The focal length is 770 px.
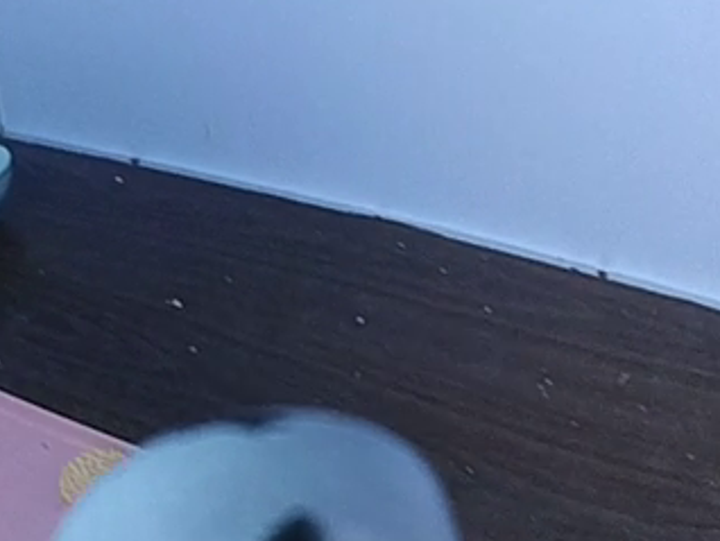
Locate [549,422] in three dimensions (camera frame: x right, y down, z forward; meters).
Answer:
(0.124, 0.097, 0.483)

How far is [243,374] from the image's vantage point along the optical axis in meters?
0.51

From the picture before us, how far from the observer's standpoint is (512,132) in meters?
0.61

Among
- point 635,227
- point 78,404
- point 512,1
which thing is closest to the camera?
point 78,404

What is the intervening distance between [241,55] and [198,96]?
0.222ft

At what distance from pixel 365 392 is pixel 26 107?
55.4 centimetres

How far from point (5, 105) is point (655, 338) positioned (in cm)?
72.6

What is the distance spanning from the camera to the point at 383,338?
0.54m

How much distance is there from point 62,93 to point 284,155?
0.883 feet

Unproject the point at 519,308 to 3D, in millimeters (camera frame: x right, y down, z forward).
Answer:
(122, 29, 579)

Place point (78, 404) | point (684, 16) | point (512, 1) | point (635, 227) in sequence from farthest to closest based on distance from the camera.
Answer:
point (635, 227)
point (512, 1)
point (684, 16)
point (78, 404)

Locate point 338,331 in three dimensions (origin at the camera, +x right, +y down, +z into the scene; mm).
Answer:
(-15, 44, 550)

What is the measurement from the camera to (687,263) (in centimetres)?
60.8

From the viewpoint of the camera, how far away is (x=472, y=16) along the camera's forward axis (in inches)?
22.59

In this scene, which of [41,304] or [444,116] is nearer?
[41,304]

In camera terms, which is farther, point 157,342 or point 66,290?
point 66,290

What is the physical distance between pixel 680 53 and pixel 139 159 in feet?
1.74

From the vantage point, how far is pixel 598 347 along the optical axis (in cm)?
54.5

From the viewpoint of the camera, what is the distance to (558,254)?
648mm

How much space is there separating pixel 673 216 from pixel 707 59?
0.13m

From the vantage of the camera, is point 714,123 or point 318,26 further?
point 318,26

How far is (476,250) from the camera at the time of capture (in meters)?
0.64

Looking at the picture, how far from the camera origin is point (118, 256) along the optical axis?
24.28 inches
